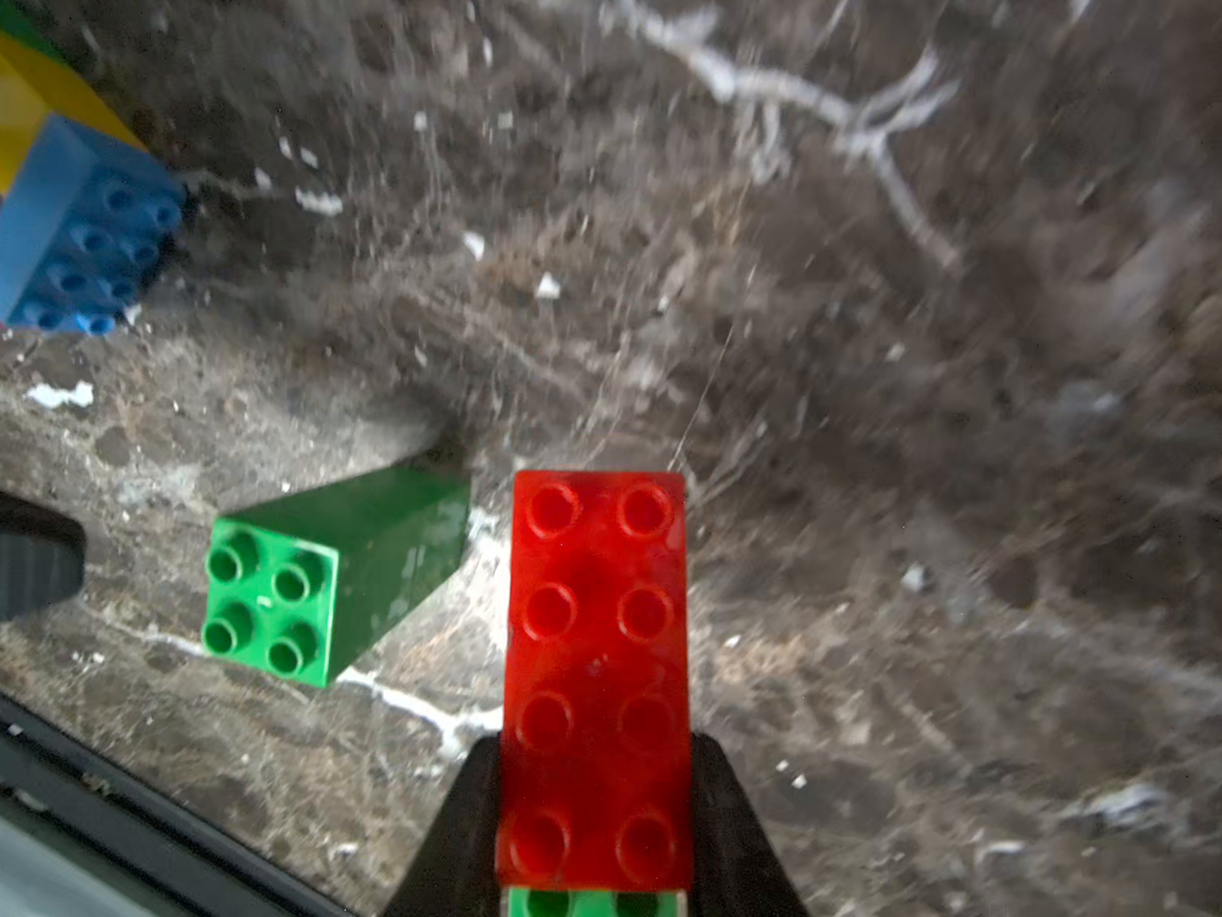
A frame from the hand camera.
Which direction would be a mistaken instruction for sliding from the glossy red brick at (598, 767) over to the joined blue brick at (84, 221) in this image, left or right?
Right

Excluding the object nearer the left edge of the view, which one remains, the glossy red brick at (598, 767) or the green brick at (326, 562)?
The glossy red brick

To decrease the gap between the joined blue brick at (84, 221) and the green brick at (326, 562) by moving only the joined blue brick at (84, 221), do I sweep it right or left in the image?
Right

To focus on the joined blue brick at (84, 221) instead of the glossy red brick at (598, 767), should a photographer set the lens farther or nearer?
Farther

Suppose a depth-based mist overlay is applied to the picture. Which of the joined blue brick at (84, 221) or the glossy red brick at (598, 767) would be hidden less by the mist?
The glossy red brick

